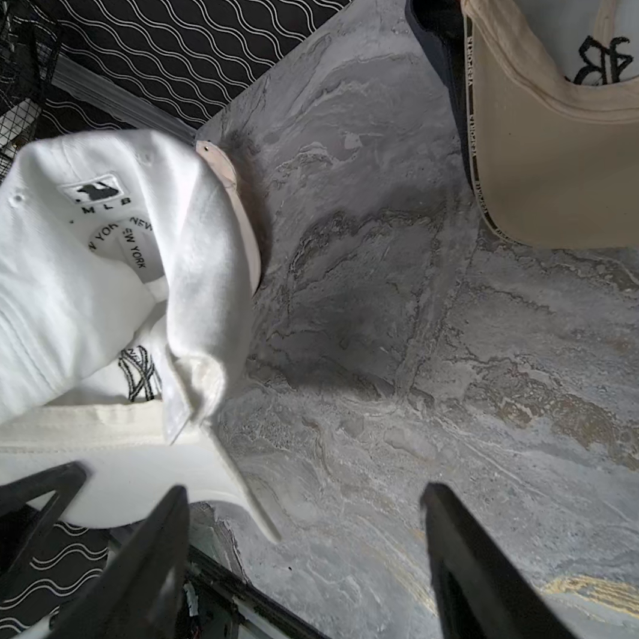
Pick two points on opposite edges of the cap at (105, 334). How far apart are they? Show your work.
True size ≈ 24.8 cm
Opposite edges: (105, 131), (105, 528)
Apparent size = 528 − 131 = 397 px
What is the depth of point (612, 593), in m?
0.239
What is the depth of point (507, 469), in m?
0.295
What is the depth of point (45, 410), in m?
0.238
